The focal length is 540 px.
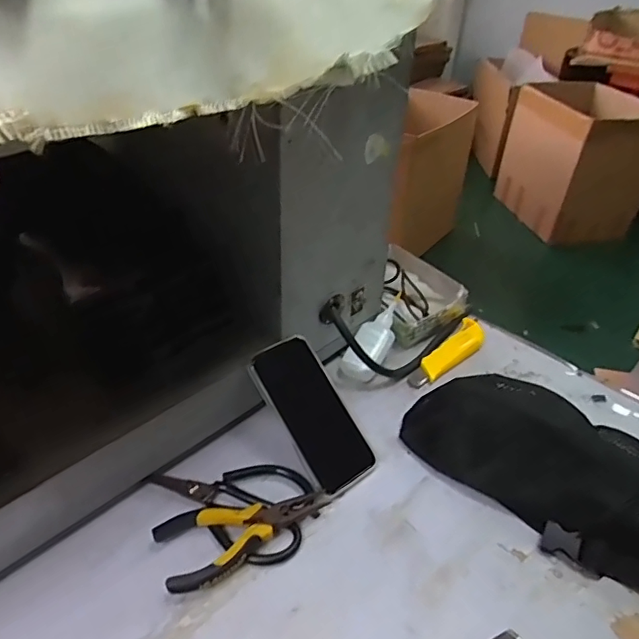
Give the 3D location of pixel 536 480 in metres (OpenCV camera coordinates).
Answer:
(0.215, 0.160, 0.531)

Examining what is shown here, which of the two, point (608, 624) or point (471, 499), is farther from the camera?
point (471, 499)

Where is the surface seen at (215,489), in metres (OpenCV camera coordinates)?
(-0.103, 0.168, 0.532)

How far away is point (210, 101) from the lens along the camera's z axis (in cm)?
30.1

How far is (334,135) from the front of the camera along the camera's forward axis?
1.764 ft

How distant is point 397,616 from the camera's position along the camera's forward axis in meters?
0.451

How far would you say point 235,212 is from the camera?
1.722ft

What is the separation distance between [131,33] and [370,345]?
1.582 feet

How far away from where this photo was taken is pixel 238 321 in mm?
569

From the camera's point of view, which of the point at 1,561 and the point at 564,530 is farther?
the point at 564,530

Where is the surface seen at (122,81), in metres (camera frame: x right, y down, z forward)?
(-0.101, -0.122, 0.274)

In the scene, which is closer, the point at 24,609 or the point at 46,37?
the point at 46,37

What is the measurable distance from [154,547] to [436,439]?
30.2 cm

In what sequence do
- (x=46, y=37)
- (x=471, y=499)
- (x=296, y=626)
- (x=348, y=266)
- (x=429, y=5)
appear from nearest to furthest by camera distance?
(x=46, y=37) < (x=429, y=5) < (x=296, y=626) < (x=471, y=499) < (x=348, y=266)

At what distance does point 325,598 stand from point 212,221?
36.5 cm

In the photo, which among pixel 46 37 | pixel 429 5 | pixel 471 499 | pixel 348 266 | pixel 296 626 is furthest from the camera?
pixel 348 266

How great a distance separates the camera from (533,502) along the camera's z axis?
0.525 metres

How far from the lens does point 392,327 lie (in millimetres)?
726

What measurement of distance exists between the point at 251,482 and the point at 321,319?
200mm

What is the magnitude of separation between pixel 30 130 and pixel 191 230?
0.304m

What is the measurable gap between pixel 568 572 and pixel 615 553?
47mm

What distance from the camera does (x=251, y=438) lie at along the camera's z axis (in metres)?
0.611

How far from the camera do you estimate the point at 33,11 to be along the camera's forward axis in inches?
10.03
